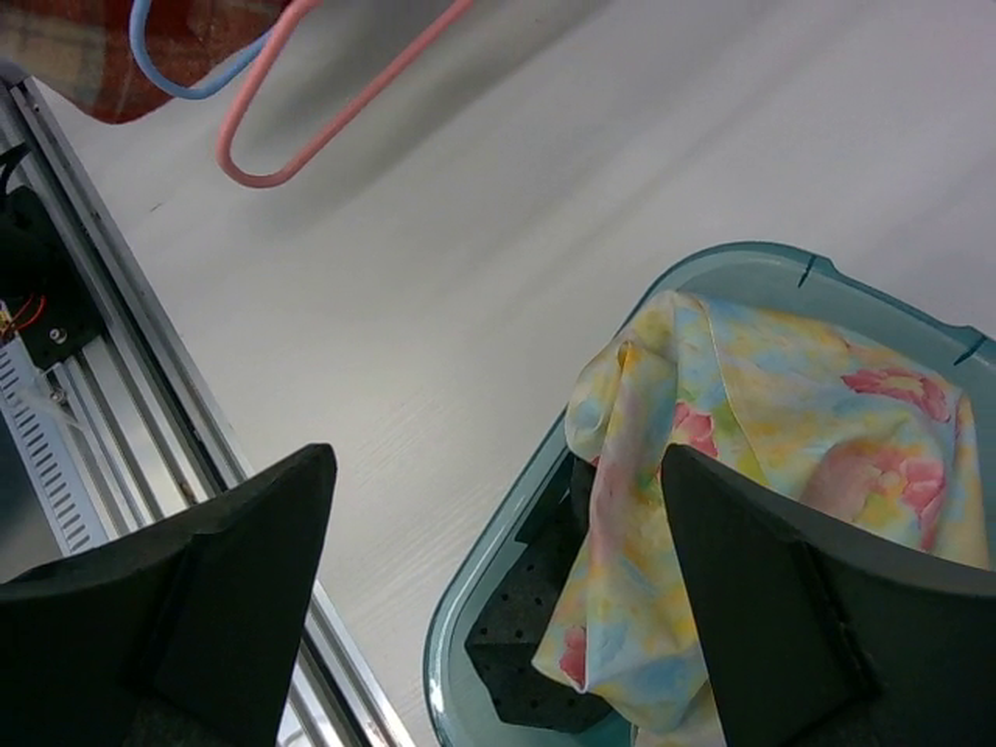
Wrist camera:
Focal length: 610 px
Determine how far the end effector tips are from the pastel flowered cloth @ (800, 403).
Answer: 20.7 cm.
